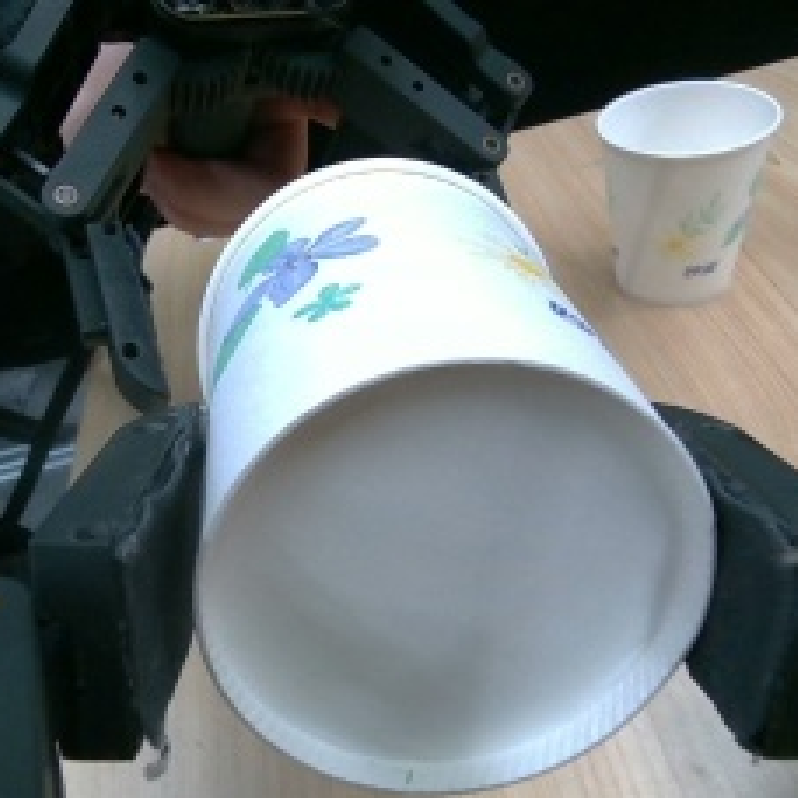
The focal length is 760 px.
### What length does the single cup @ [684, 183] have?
Roughly 99 mm

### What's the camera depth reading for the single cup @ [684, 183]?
Roughly 305 mm

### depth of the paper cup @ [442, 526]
Roughly 76 mm

